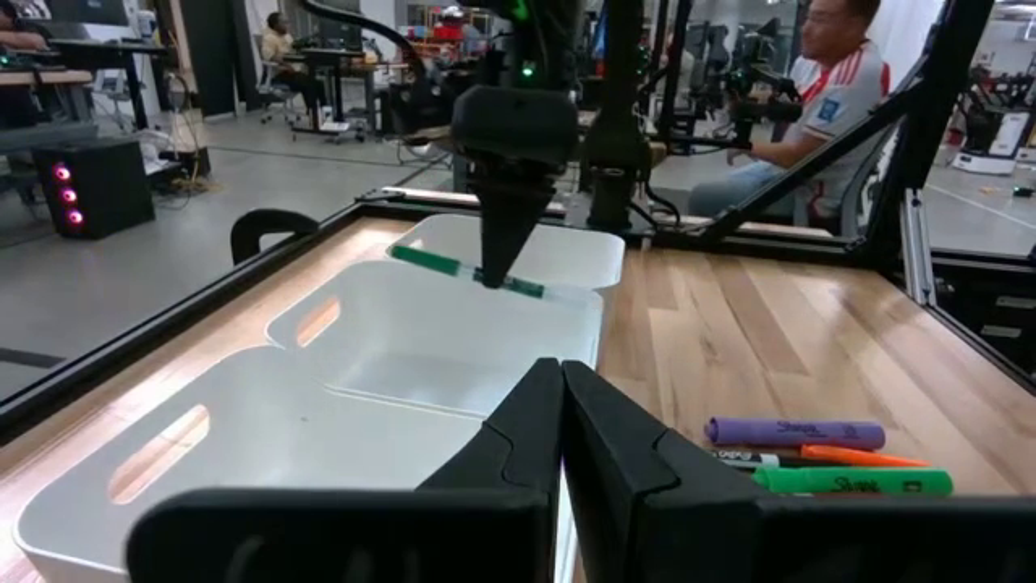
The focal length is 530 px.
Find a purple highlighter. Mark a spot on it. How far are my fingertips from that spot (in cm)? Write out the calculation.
Where the fingertips would meet: at (569, 387), depth ≈ 11.0 cm
Purple highlighter: at (732, 431), depth ≈ 35.3 cm
Ahead = object depth - fingertip depth = 35.3 - 11.0 = 24.3 cm
Right of the fingertips ≈ 13.3 cm
Down from the fingertips ≈ 7.3 cm
Total distance = √(ahead² + right² + down²) = √(24.3² + 13.3² + 7.3²) = 28.6 cm
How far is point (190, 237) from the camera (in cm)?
288.2
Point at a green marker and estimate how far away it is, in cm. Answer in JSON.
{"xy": [811, 480], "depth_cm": 31.3}
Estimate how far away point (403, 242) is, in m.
0.47
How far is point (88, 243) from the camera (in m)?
2.72
